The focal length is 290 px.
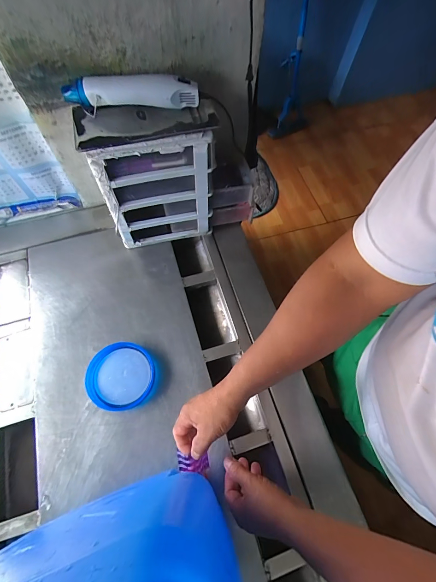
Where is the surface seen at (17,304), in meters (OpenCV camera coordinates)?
(-0.426, 0.028, 0.609)

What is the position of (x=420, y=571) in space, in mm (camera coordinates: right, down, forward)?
(177, 245, 250)

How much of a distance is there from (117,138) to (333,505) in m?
0.715

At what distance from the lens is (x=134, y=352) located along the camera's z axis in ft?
1.852

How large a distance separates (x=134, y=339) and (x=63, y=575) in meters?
0.430

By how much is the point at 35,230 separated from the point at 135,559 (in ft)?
2.351

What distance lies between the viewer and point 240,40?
511mm

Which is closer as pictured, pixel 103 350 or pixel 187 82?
pixel 187 82

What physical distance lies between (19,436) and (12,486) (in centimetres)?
7.9

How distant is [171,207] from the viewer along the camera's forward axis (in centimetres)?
61.6

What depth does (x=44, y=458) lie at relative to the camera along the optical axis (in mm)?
495

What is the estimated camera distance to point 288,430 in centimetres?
54.3

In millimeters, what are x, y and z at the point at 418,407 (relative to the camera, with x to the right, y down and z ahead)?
(185, 108, 264)

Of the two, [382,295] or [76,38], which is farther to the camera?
[76,38]

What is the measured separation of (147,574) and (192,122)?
1.814 ft

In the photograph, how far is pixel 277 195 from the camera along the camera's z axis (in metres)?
1.476

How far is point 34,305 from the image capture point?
0.606 m

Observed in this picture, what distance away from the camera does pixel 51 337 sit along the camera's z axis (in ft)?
1.902

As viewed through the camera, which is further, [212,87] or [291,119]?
[291,119]

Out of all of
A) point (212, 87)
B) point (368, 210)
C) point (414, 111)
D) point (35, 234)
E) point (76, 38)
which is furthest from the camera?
point (414, 111)

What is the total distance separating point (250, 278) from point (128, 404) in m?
0.365

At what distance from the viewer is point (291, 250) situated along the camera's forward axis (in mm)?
1337

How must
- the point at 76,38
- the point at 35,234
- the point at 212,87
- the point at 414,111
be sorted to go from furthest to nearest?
the point at 414,111 > the point at 35,234 > the point at 212,87 > the point at 76,38
